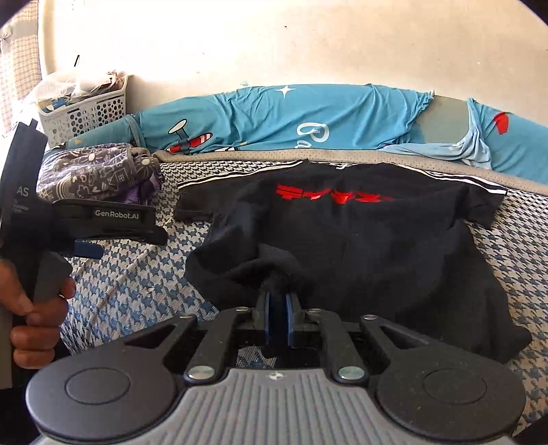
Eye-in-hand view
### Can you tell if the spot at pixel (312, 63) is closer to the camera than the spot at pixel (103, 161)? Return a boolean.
false

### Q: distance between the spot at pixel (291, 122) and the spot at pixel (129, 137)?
49.7 centimetres

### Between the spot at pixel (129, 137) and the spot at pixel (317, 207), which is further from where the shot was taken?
the spot at pixel (129, 137)

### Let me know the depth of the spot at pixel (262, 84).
60.4 centimetres

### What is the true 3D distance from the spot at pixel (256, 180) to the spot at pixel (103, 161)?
30.9 centimetres

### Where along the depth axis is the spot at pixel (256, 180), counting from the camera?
44.7 centimetres

